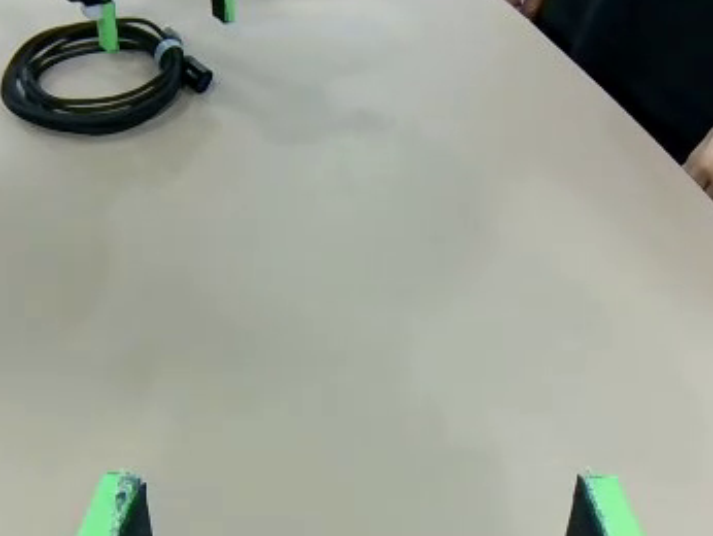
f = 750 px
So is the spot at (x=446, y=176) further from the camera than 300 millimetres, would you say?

Yes

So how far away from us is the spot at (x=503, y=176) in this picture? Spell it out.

Five hundred eighteen millimetres

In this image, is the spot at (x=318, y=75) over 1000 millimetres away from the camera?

No

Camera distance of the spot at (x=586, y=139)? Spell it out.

Five hundred seventy-four millimetres

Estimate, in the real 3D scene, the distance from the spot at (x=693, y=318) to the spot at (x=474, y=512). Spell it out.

Two hundred nineteen millimetres

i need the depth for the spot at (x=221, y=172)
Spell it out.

Four hundred seventy-five millimetres

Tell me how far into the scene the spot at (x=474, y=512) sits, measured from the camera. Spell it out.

Three hundred thirty-eight millimetres

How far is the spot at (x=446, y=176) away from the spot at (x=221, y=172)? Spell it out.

One hundred fifty-one millimetres

